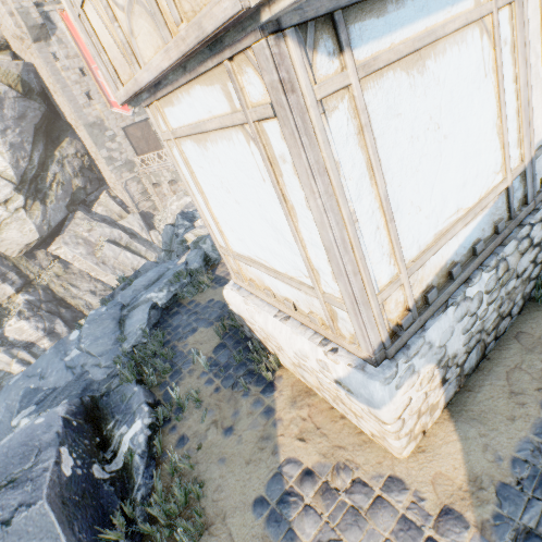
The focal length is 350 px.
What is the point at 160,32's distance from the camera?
2488 millimetres

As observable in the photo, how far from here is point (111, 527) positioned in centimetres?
392

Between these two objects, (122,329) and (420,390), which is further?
(122,329)

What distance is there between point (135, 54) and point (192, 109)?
0.71 meters

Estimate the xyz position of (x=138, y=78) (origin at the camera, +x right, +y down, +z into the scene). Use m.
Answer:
(-1.32, -1.93, 3.36)

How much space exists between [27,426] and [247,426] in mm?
2645

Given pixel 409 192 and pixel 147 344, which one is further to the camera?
pixel 147 344

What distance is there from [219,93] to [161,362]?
4.66m

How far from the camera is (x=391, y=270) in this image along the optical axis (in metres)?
3.14

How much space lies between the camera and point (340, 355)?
365cm

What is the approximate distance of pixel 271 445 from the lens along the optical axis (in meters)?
4.30

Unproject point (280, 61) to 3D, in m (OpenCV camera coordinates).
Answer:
(0.06, -1.30, 2.05)

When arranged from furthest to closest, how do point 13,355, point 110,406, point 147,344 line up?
1. point 13,355
2. point 147,344
3. point 110,406

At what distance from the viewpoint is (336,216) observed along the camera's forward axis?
261 cm

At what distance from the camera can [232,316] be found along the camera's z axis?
21.1ft

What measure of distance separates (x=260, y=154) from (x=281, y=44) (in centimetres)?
87

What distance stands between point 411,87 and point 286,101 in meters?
1.28

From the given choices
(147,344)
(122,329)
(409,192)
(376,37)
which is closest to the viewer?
(376,37)

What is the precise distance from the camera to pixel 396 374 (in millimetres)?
3263

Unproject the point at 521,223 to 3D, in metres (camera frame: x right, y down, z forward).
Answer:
(3.12, -0.60, 4.21)

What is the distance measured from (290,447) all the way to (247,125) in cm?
353

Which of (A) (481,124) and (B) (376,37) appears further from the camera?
(A) (481,124)

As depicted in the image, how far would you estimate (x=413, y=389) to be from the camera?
133 inches
